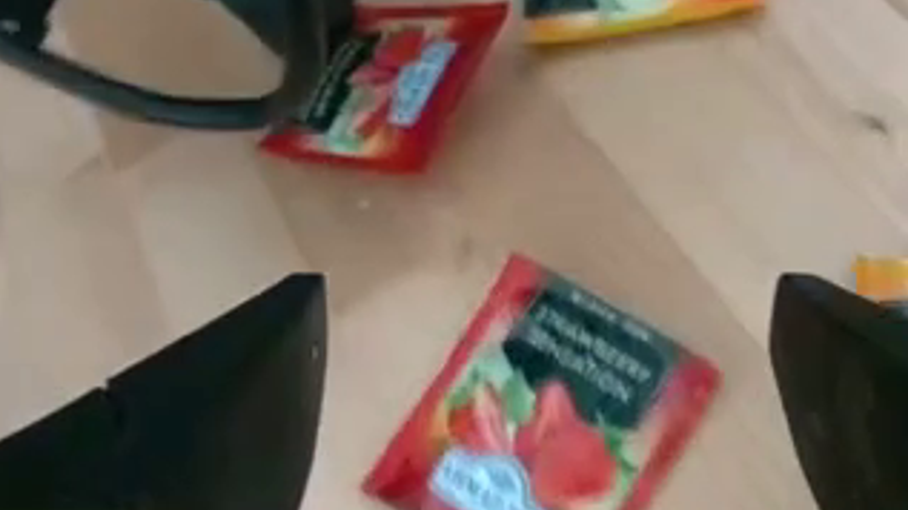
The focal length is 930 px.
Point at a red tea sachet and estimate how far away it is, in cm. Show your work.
Location: (545, 431)
Endpoints: (438, 373), (642, 507)
Size in the image = √((642 - 438)² + (507 - 373)²) = 244 px
True size ≈ 6.3 cm
Distance from the camera = focal length × true size / size in the image = 930 × 6.3 / 244 = 24.0 cm
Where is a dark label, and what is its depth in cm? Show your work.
Location: (577, 345)
Endpoints: (522, 316), (655, 396)
Size in the image = √((655 - 522)² + (396 - 316)²) = 155 px
True size ≈ 4.1 cm
Distance from the camera = focal length × true size / size in the image = 930 × 4.1 / 155 = 24.6 cm
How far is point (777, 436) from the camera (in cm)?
22.4
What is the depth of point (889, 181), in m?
0.246
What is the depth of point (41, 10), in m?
0.231
